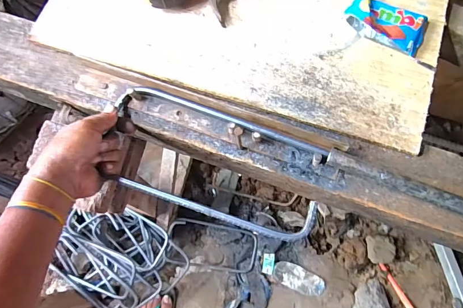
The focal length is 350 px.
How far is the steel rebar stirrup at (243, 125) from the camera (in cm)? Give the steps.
Opposite edges: (124, 92), (322, 163)
Physical span ≈ 26.9 cm
Span in pixels = sqrt((322 - 124)^2 + (163 - 92)^2) = 210 px
Depth = focal length * physical span / span in pixels = 350 * 26.9 / 210 = 44.8 cm
